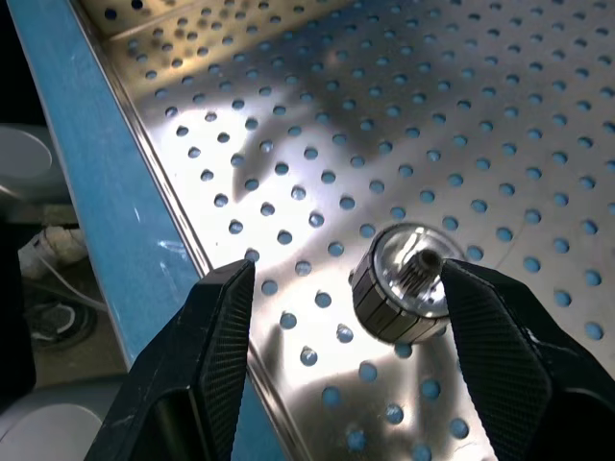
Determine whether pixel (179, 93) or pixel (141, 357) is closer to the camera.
pixel (141, 357)

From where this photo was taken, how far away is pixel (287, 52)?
19.3 centimetres

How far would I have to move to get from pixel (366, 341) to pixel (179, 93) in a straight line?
14.4 centimetres

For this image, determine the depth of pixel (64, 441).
21.9 centimetres

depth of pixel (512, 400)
6.9 centimetres

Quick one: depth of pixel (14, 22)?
21.1 centimetres

